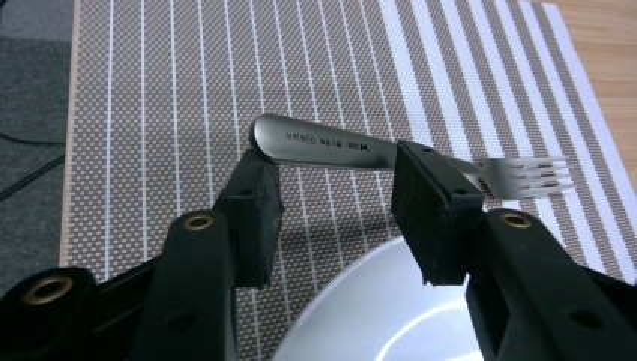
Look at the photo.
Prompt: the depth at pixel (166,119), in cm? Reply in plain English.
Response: It's about 14.0 cm away.

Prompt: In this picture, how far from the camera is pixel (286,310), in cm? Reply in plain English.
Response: 13.1 cm, roughly.

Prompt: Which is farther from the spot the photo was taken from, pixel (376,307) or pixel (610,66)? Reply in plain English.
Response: Pixel (610,66) lies farther out.

